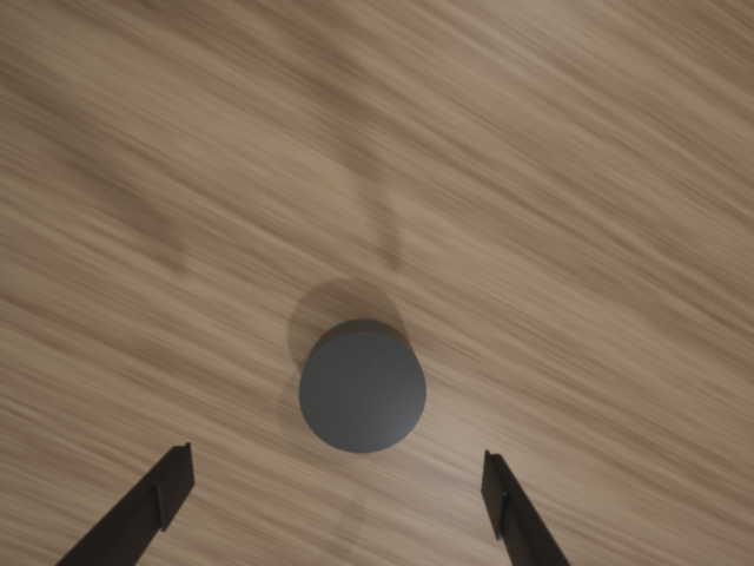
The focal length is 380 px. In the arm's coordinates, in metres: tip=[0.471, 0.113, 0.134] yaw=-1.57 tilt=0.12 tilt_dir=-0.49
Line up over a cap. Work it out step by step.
Cap: pixel (362, 387)
Where the gripper would land: (343, 400)
Gap right in the picture ≈ 0.007 m
Gap up in the picture ≈ 0.005 m
Picture right, in the arm's axes = (cos(yaw), sin(yaw)) = (cos(-1.57), sin(-1.57)) = (0.001, -1.000)
Picture up, in the arm's axes = (-sin(yaw), cos(yaw)) = (1.000, 0.001)
Move = gap right * picture right + gap up * picture up = 0.007 * (0.001, -1.000) + 0.005 * (1.000, 0.001) = (0.005, -0.007) m
New position = tip + move = (0.471, 0.113) + (0.005, -0.007) = (0.476, 0.106) m
Distance to move = sqrt(0.005^2 + (-0.007)^2) = 0.009 m
Lined up already (within 0.02 m)? 0.009 < 0.02, so yes
